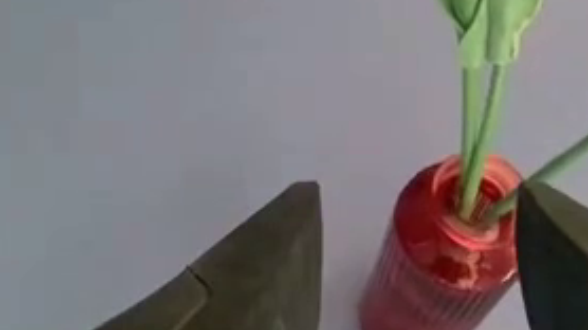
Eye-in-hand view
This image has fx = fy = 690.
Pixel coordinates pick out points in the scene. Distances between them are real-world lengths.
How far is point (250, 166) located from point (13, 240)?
Roughly 12.1 cm.
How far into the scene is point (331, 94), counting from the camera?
Roughly 39.8 cm.
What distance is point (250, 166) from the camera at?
Roughly 37.4 cm.
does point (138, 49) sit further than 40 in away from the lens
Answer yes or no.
No.
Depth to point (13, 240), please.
Roughly 35.1 cm.
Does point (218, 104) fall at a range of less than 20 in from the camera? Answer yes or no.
Yes.
